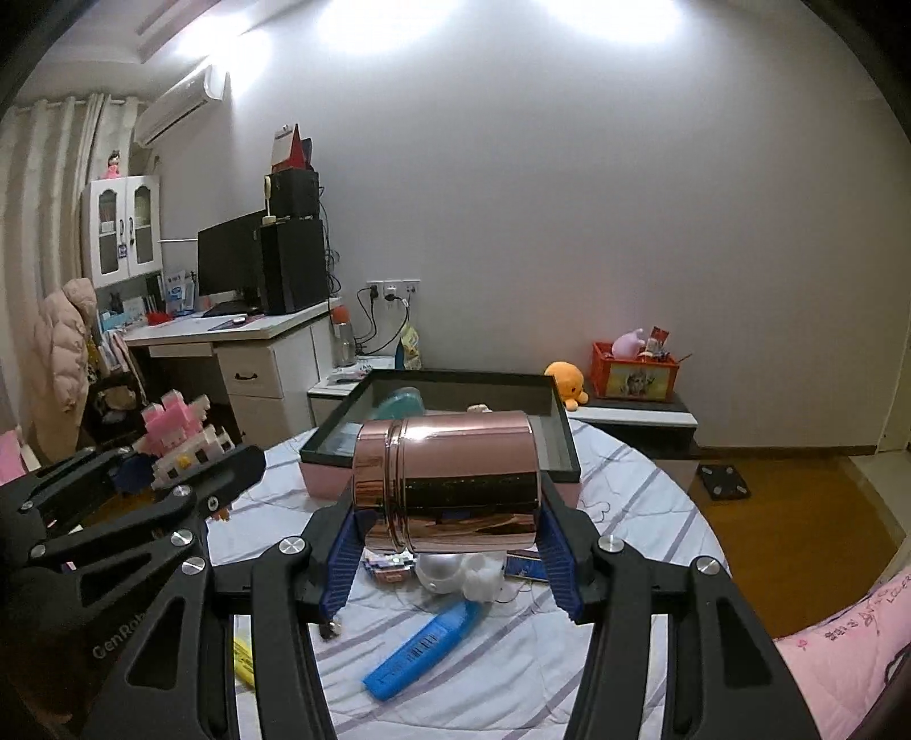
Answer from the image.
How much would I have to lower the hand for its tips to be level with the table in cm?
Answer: The drop is 16.0 centimeters.
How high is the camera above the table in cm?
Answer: The camera is at 24.8 centimeters.
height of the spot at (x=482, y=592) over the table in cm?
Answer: It's 2.9 centimeters up.
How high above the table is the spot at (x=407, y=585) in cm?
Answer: Its height is 0.0 centimeters.
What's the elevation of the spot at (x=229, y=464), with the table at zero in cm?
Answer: Its height is 17.4 centimeters.
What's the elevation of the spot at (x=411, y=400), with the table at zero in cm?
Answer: It's 4.8 centimeters up.
